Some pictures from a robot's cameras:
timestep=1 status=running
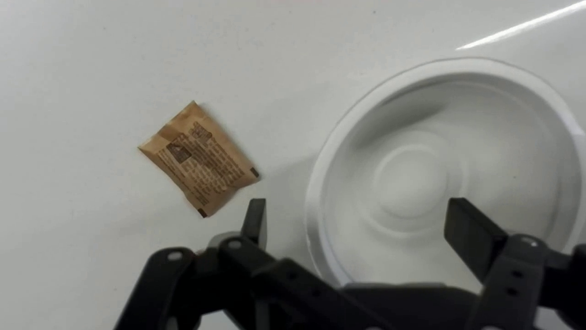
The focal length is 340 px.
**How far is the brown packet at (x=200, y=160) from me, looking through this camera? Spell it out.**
Twenty-one centimetres.

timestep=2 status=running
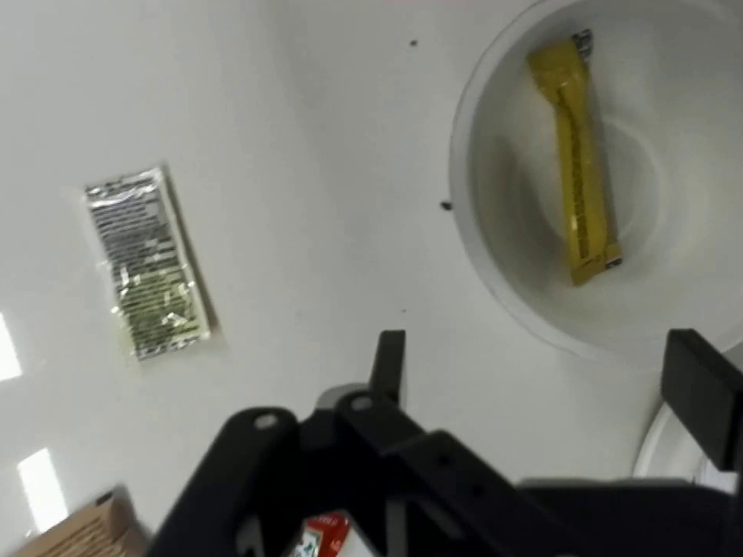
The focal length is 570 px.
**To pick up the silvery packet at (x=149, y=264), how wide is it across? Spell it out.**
Four centimetres.

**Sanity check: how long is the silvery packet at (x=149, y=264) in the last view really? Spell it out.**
Eight centimetres.

